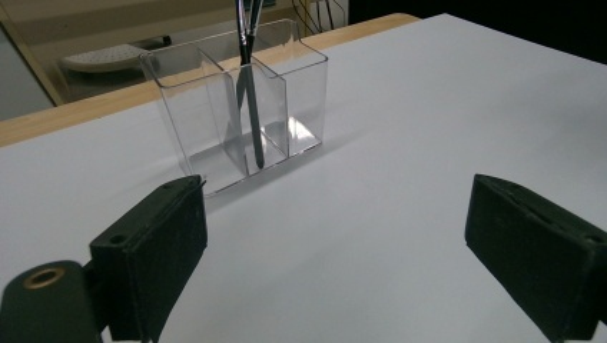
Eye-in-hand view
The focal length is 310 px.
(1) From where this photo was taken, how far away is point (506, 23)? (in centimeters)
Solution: 114.5
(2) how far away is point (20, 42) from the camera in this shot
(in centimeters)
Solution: 103.3
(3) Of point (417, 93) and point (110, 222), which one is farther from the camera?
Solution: point (417, 93)
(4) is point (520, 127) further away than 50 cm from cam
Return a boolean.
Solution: False
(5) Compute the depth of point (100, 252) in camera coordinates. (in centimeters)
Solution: 5.9
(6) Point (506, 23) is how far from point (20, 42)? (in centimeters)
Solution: 170.4
